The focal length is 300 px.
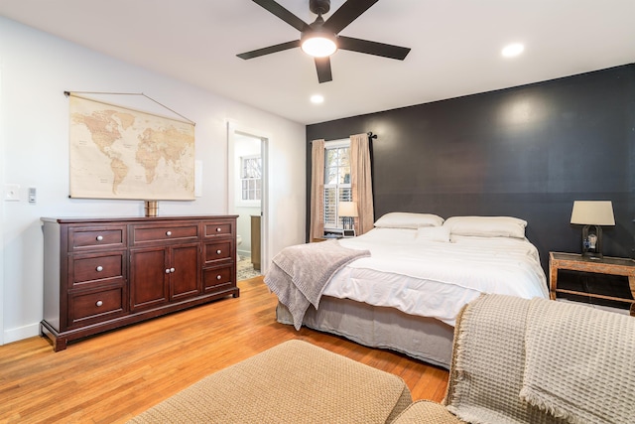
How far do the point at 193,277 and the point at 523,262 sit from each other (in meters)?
2.96

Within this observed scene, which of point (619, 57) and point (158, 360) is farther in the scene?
point (619, 57)

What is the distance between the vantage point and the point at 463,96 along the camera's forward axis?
3895 millimetres

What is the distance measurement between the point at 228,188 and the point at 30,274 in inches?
81.8

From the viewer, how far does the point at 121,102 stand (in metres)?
2.94

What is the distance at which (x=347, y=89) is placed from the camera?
12.2ft

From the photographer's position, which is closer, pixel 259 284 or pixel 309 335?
pixel 309 335

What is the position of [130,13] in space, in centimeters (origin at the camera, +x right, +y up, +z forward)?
(-141, 149, 224)

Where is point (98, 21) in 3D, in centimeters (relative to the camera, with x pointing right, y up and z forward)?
(-171, 149, 233)

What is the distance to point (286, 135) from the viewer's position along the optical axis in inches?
195

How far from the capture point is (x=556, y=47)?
2660 mm

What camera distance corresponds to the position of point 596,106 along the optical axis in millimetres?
3127

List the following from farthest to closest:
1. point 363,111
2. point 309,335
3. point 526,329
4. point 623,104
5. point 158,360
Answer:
point 363,111
point 623,104
point 309,335
point 158,360
point 526,329

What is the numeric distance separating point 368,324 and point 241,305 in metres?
1.58

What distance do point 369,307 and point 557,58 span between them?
297cm

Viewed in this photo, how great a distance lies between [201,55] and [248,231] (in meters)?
3.73

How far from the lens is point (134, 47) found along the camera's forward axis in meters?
2.71

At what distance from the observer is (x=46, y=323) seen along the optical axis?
2.44 metres

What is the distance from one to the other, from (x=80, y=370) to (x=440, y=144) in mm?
4343

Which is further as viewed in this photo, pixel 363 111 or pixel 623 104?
pixel 363 111

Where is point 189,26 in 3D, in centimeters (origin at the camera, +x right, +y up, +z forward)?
(-104, 150, 240)

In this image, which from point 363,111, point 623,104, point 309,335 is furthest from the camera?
point 363,111

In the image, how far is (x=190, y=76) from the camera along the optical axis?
3.33 m
